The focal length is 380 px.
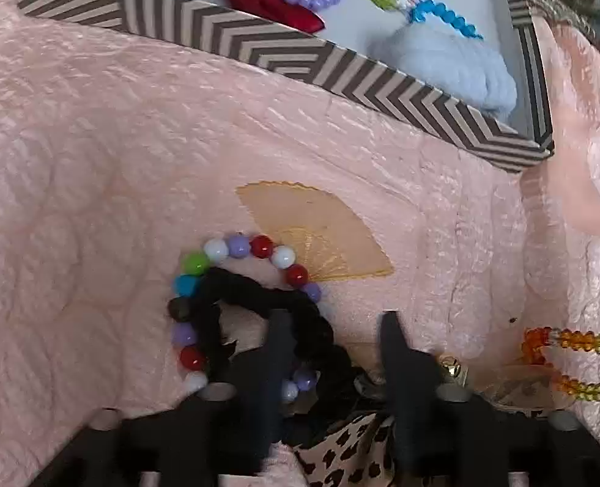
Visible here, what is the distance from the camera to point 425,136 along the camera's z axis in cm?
19.7

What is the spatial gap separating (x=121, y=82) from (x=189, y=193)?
0.219 feet

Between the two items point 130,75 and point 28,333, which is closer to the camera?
point 28,333

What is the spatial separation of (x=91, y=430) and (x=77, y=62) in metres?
0.17

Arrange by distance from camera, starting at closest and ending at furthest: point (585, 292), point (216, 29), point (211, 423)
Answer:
1. point (211, 423)
2. point (216, 29)
3. point (585, 292)

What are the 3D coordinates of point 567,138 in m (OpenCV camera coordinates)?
(0.222, -0.088, 0.250)

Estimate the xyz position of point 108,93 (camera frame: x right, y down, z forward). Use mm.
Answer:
(-90, -68, 148)

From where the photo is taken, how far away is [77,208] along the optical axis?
134 millimetres

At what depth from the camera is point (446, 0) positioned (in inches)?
9.31

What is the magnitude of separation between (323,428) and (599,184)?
12.07 inches

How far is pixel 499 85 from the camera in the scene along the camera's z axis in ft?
0.58

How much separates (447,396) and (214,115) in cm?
14.7

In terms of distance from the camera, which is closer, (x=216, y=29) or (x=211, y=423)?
(x=211, y=423)

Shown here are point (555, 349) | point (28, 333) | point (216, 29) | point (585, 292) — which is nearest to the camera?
point (28, 333)

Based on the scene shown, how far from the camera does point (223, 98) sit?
0.544 feet

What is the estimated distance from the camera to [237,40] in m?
0.16

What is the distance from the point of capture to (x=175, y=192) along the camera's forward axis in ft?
0.49

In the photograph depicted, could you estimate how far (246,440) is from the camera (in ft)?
0.23

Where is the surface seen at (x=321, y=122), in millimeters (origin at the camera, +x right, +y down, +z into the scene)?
(10, -60, 179)

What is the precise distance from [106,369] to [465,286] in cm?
16.9

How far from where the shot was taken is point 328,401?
0.430 ft

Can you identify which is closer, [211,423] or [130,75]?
[211,423]

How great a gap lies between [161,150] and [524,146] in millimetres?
190
